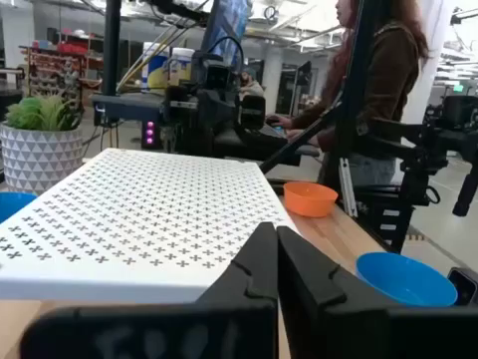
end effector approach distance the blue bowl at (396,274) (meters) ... 0.29
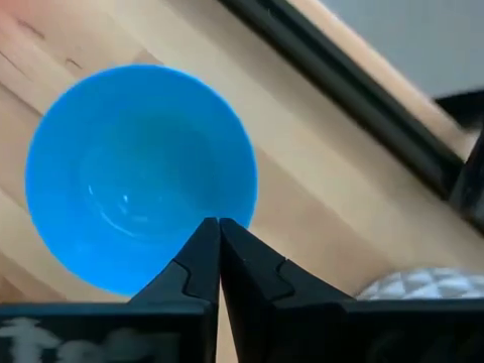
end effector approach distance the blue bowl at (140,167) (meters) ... 0.11
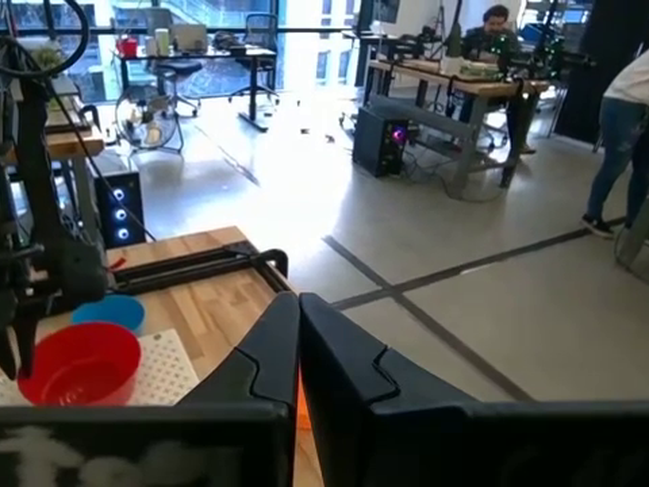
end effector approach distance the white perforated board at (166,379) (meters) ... 0.31
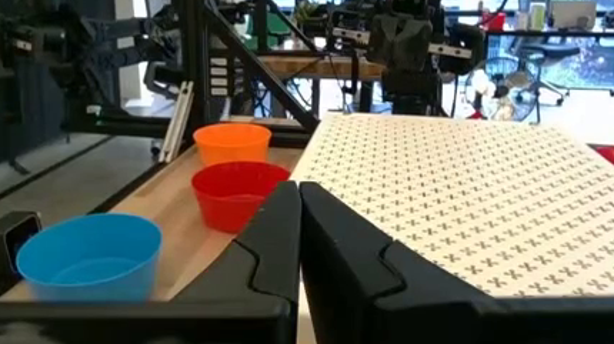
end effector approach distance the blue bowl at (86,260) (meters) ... 0.27
